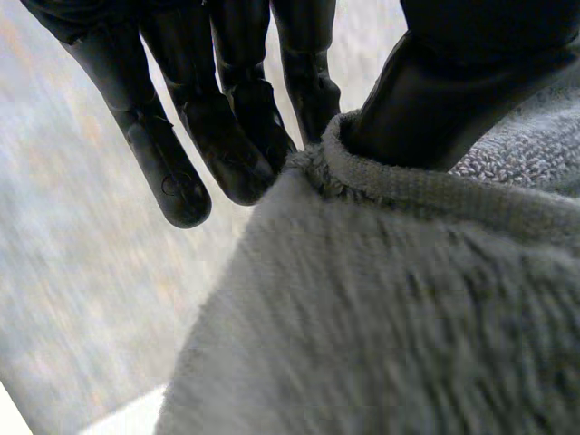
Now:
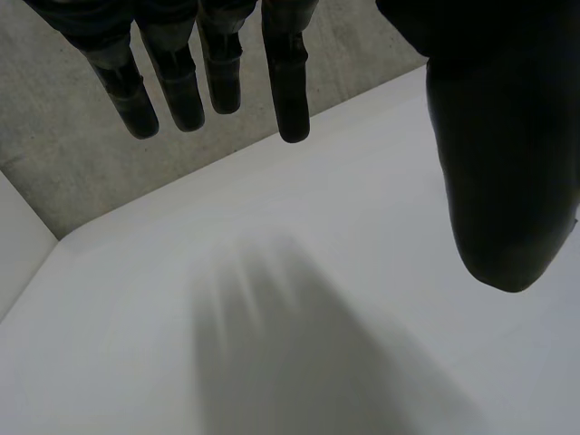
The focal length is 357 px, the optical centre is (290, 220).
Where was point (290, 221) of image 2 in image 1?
out of view
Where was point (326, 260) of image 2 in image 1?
out of view
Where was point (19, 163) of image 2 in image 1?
[24, 374]
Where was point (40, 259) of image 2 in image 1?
out of view
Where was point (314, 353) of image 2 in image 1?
out of view
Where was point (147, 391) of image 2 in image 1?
out of view
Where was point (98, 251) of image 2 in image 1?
out of view
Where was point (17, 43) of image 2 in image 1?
[49, 263]
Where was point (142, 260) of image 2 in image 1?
out of view
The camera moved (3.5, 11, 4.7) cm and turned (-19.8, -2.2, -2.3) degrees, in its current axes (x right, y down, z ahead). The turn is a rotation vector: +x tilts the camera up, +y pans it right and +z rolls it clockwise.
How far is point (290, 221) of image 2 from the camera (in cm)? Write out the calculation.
In image 1: out of view, so can't triangulate
Estimated depth ≈ 34.3 cm
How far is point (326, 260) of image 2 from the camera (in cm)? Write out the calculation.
In image 1: out of view, so can't triangulate
Estimated depth ≈ 26.7 cm
